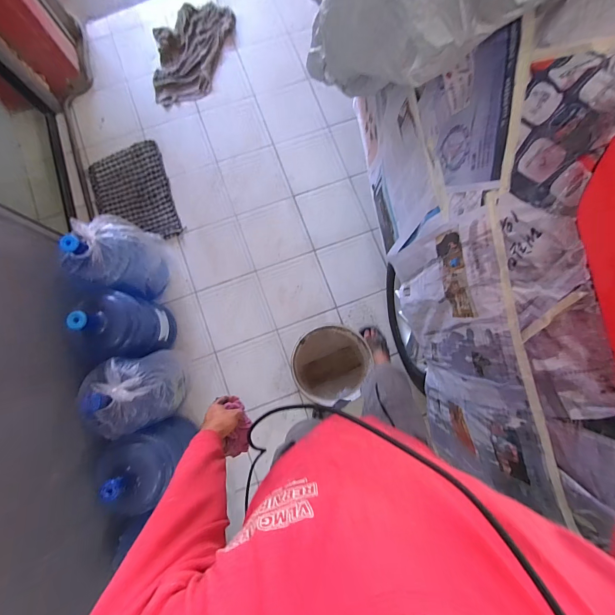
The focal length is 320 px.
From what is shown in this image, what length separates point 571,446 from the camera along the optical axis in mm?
590

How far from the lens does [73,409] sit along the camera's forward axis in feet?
3.550

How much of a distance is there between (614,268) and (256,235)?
4.246 feet

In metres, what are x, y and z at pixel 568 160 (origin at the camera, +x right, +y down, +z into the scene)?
(0.437, -0.246, 0.525)

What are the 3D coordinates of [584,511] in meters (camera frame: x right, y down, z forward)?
(0.532, 0.392, 0.605)

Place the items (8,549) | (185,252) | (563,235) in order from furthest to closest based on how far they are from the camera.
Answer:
(185,252) → (8,549) → (563,235)

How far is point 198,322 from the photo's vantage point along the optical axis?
4.852ft

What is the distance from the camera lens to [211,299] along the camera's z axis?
1.500 metres

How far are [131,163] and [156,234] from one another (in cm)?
38.1

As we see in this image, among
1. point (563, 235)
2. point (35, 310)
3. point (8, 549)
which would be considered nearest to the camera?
point (563, 235)

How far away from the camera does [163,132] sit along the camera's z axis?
62.75 inches

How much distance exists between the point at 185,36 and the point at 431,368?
198.0cm

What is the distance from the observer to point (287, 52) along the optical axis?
1.649 m

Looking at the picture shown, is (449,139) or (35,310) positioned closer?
(449,139)

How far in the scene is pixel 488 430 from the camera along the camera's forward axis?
75.5 cm

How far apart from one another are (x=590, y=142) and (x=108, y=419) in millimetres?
1362

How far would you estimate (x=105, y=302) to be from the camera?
113.6cm

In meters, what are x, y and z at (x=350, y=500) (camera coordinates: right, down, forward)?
(0.040, 0.180, 0.300)

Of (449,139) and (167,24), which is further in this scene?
(167,24)

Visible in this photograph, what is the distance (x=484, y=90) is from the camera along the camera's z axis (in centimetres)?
61.9

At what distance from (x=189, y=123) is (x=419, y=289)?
1408 millimetres

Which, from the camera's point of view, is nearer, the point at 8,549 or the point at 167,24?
the point at 8,549

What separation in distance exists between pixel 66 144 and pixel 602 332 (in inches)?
82.89
